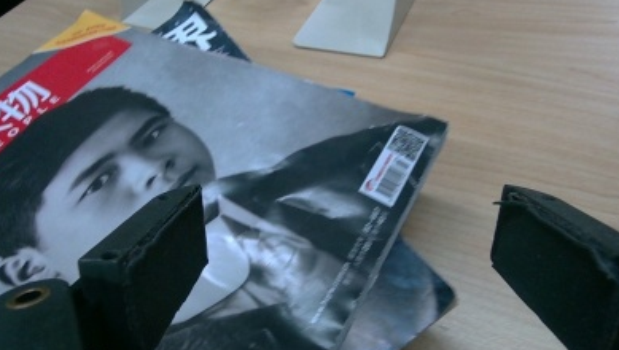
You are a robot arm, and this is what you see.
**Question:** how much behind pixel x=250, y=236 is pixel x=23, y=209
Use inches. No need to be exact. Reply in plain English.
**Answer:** 1 inch.

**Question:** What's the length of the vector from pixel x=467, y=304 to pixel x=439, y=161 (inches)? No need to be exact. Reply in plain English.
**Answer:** It's about 3 inches.

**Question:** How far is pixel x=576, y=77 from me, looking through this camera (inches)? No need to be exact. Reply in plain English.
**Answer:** That's 9 inches.

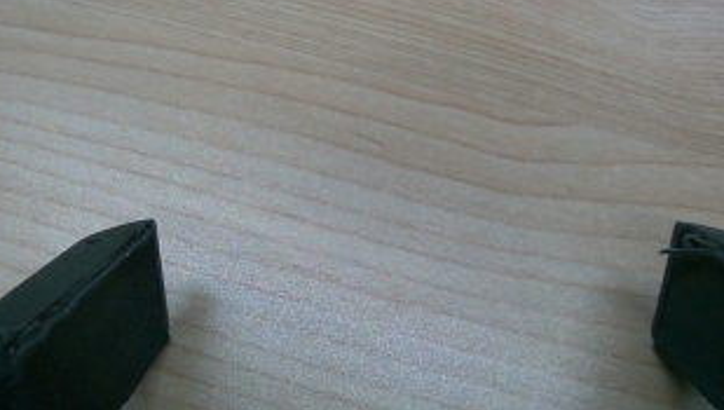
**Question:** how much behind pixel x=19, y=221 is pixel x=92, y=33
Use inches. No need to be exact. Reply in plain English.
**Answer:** 1 inch.

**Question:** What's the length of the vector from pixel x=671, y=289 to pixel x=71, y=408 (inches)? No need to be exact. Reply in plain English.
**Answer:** It's about 3 inches.

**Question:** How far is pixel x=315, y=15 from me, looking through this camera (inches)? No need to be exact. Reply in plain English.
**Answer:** That's 5 inches.

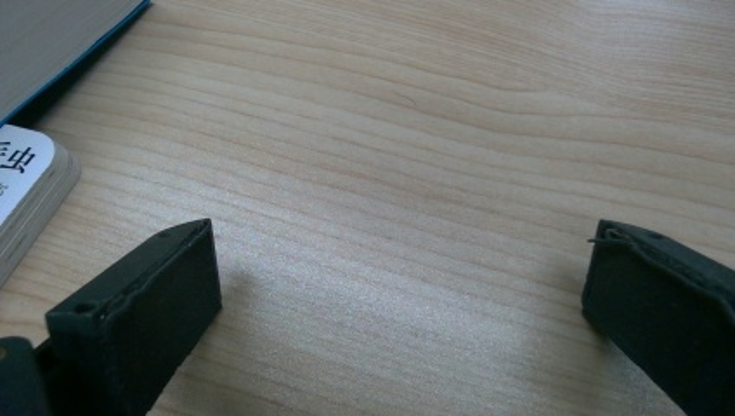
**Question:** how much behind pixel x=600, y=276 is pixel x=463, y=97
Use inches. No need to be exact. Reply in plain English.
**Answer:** 2 inches.

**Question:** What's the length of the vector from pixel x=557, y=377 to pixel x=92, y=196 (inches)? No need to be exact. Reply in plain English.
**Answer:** It's about 5 inches.

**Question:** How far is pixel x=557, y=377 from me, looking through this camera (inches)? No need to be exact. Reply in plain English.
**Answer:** That's 3 inches.

